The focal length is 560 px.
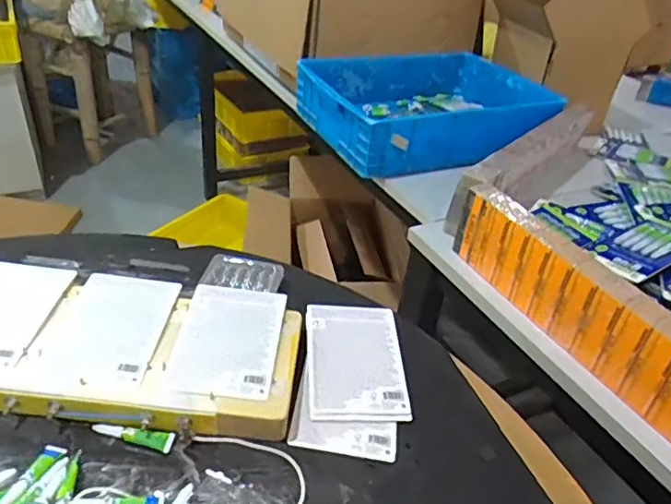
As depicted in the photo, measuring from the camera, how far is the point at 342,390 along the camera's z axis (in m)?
0.648

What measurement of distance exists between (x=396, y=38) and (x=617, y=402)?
1.018 meters

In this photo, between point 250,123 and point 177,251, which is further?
point 250,123

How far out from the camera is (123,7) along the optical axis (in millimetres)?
2444

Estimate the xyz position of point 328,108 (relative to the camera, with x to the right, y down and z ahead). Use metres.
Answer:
(-0.015, -0.298, 1.159)

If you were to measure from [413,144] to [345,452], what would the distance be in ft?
2.194

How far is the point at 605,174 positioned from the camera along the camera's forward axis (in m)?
1.189

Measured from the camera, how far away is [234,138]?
2538 millimetres

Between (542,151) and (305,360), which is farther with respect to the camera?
(542,151)

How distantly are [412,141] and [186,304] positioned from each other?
0.590 metres

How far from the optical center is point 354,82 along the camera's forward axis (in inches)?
52.47

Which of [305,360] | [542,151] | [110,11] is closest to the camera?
[305,360]

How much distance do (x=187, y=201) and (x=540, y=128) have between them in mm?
1696

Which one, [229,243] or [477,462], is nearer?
[477,462]

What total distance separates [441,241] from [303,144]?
1.697 meters

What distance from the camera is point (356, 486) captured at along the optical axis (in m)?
0.560

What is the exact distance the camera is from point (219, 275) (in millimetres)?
777

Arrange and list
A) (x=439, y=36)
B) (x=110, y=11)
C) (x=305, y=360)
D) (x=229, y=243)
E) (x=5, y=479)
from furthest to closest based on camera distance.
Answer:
(x=110, y=11)
(x=229, y=243)
(x=439, y=36)
(x=305, y=360)
(x=5, y=479)

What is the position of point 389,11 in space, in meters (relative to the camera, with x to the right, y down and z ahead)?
(0.125, -0.557, 1.295)

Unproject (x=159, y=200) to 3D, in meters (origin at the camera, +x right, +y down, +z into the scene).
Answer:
(-0.755, -0.220, 2.386)

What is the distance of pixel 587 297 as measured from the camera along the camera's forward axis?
2.285 feet

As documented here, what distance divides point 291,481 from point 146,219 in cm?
184.6

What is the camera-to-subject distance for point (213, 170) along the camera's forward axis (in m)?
2.342
